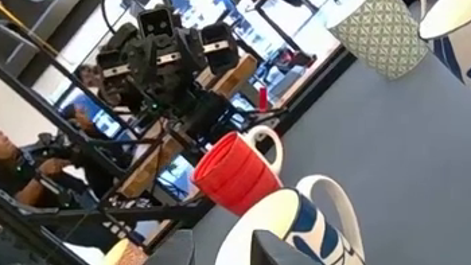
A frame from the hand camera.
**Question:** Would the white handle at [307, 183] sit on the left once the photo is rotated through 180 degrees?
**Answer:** yes

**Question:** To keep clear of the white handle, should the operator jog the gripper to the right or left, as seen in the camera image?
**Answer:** left

